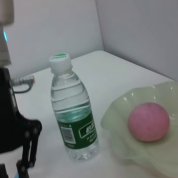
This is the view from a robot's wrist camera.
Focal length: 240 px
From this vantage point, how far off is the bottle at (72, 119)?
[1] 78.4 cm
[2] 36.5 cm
[2] 36.5 cm
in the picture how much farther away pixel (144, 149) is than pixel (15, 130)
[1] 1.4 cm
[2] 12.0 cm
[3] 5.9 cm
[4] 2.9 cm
[2] 12.0 cm
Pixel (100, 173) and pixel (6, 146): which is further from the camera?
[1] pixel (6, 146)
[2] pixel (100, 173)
[2] pixel (100, 173)
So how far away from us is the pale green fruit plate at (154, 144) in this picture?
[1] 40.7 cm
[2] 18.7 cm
[1] 40.7 cm
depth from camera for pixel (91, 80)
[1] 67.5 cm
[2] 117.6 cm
[1] 67.5 cm
